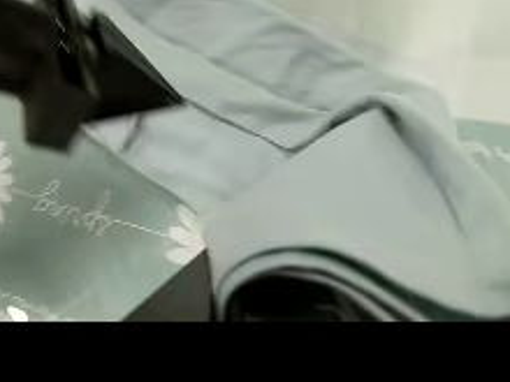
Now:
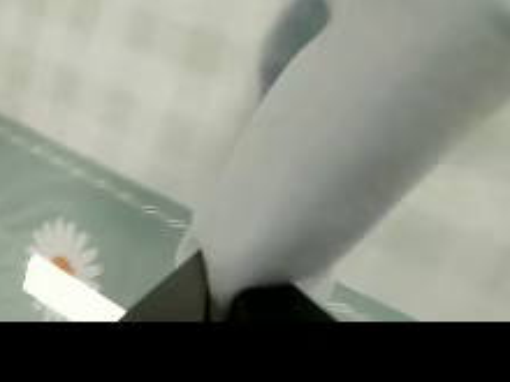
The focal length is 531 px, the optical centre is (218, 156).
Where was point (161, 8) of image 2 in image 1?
out of view
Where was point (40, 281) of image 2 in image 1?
out of view
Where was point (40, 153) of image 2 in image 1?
out of view
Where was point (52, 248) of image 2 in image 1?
out of view
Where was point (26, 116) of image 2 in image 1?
out of view
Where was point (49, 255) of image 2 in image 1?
out of view
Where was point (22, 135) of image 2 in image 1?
out of view
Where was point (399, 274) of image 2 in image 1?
[278, 64]
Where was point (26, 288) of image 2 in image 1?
out of view
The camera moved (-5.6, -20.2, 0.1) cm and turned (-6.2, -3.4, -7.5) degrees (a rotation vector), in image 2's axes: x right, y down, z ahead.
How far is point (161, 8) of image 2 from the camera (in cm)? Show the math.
Match in image 1: out of view, so can't triangulate
Estimated depth: about 51.2 cm
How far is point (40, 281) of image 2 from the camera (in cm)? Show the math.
Match in image 1: out of view, so can't triangulate
Estimated depth: about 62.3 cm
